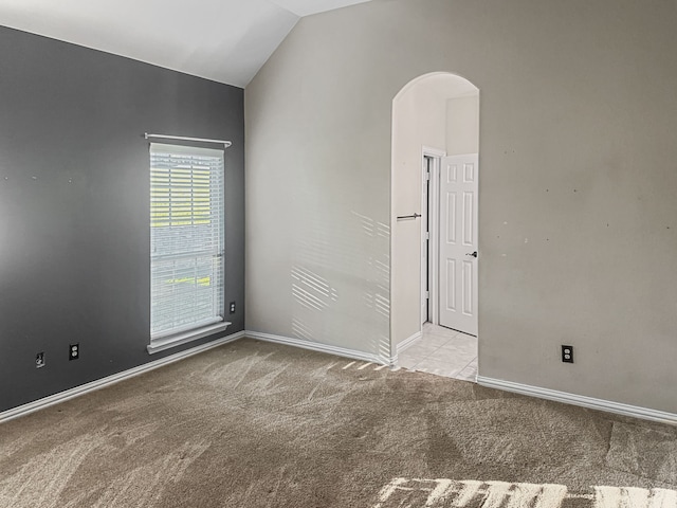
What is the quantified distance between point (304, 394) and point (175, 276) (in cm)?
162

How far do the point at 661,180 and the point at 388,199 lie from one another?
6.43 feet

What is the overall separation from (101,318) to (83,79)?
1749mm

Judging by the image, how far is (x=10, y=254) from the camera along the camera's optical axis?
342 centimetres

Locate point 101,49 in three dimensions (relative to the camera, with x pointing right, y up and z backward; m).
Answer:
(-1.75, 1.51, -3.90)

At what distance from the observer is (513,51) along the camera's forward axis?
3.77m

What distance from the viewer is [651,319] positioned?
3.42m

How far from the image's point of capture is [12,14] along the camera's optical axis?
3273mm

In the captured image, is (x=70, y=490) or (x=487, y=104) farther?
(x=487, y=104)

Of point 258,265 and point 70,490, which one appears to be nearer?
point 70,490

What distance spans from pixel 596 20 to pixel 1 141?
12.8 ft

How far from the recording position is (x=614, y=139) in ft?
11.4

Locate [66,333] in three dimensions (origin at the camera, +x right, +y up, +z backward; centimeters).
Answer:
(-194, -57, -377)

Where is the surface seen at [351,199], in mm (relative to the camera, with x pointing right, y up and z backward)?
(116, 476, -4625)

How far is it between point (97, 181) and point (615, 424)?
3.93 meters

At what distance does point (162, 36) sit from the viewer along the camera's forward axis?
4094mm

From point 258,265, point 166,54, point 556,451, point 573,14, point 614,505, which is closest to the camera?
point 614,505

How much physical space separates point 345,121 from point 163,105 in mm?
1531

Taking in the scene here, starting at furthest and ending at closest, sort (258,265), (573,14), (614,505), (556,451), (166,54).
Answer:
(258,265), (166,54), (573,14), (556,451), (614,505)

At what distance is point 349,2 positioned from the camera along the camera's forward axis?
14.4 ft

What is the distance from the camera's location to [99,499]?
2.54 metres

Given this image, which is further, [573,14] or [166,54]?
[166,54]

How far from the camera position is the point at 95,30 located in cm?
371
